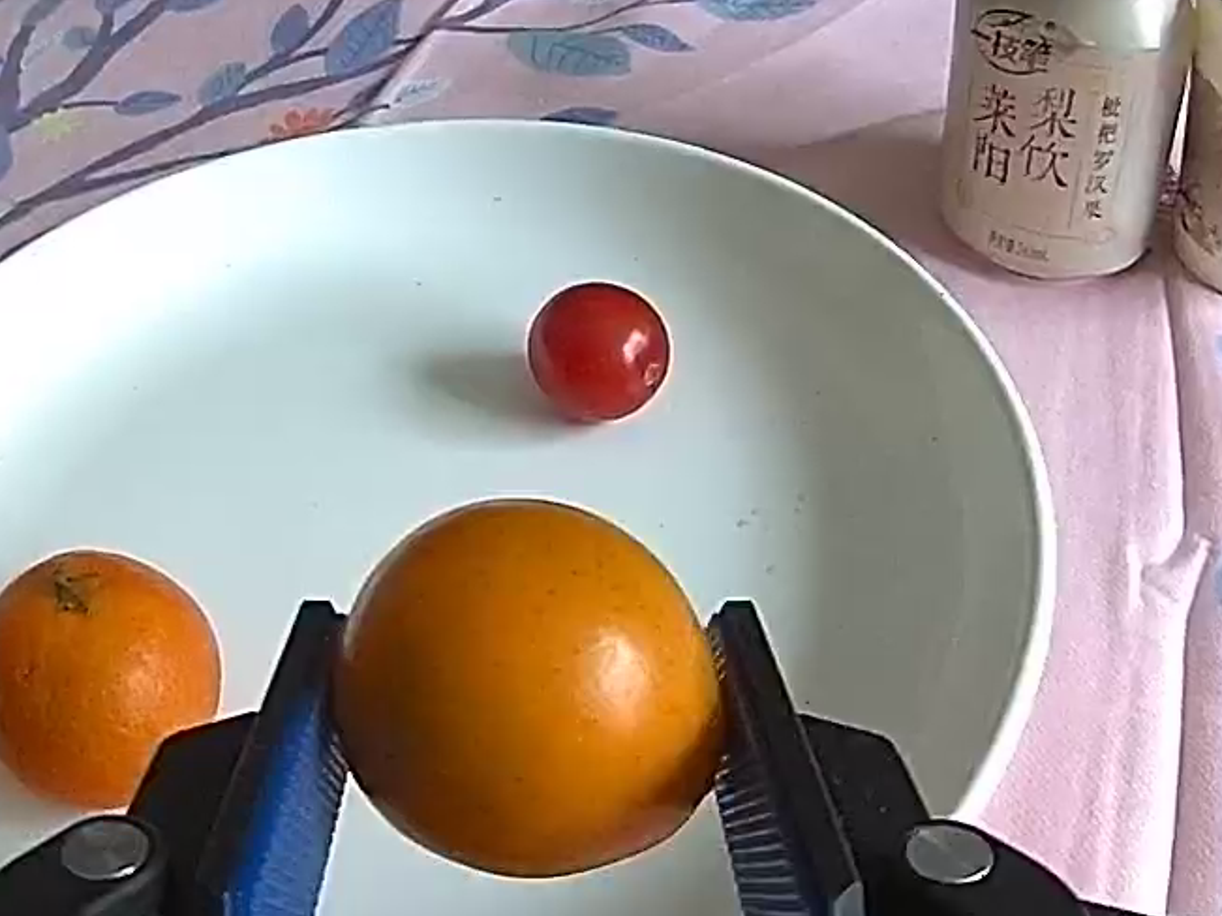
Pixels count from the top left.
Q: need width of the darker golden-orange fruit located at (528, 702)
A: About 3.5 cm across.
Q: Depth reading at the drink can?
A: The drink can sits about 24.8 cm away.
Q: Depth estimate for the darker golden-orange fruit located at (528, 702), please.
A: I'd say 9.5 cm.
